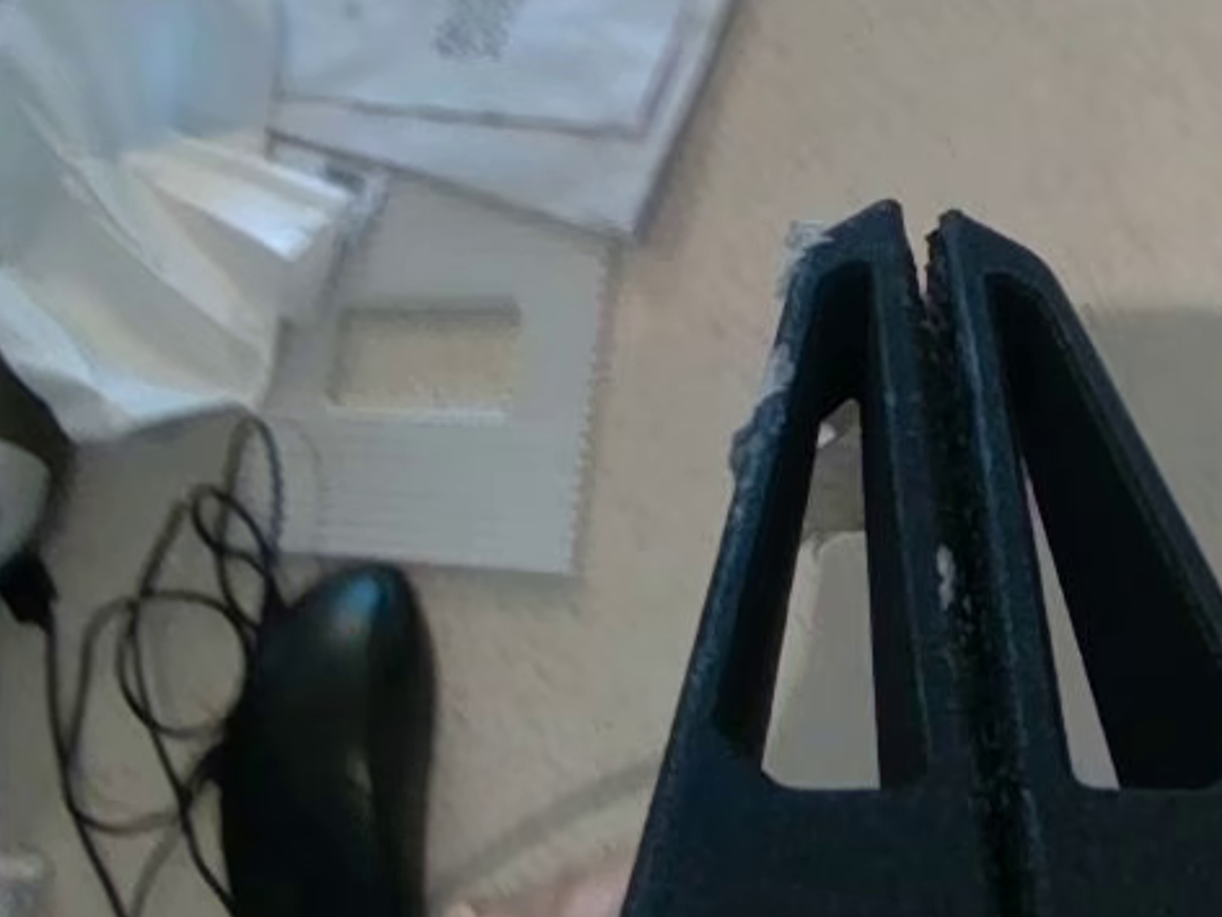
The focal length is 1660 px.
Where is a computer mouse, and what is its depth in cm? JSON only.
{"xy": [330, 721], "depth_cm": 48.5}
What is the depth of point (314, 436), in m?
0.540
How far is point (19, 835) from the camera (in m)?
0.572
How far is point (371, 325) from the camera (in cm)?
54.0
